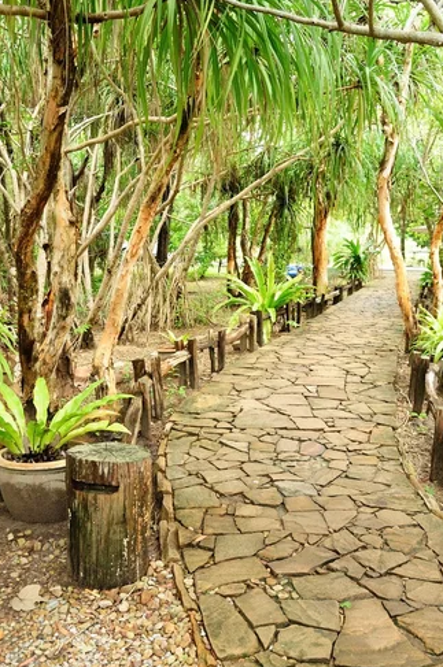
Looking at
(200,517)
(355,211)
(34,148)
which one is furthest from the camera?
(355,211)

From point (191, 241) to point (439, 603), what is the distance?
502 centimetres

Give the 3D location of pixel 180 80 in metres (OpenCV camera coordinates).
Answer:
(-0.15, -0.95, 2.01)

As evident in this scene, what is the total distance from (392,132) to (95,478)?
4.67 meters

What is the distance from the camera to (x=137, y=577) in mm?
2165

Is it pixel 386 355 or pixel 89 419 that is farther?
pixel 386 355

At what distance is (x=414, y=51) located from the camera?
15.9 ft

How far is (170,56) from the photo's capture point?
6.82ft

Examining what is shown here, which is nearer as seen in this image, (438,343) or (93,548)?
(93,548)

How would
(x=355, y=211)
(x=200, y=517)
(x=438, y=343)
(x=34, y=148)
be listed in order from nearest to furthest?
(x=200, y=517) < (x=438, y=343) < (x=34, y=148) < (x=355, y=211)

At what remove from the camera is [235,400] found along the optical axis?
14.7 ft

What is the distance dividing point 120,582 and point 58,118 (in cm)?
193

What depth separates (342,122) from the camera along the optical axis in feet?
14.5

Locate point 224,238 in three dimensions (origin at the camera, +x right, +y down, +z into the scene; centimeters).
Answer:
(6, -207, 1185)

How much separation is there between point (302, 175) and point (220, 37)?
6291mm

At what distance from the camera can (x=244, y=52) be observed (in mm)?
2078

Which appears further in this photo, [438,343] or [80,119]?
[80,119]

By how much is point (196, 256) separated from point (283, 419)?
7.51m

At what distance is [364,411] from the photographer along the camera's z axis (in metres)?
4.19

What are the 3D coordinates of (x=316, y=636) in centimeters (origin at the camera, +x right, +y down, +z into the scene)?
(32, 102, 186)

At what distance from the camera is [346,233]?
24.2 m

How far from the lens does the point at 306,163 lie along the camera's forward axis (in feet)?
26.4

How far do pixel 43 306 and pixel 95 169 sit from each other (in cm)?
304
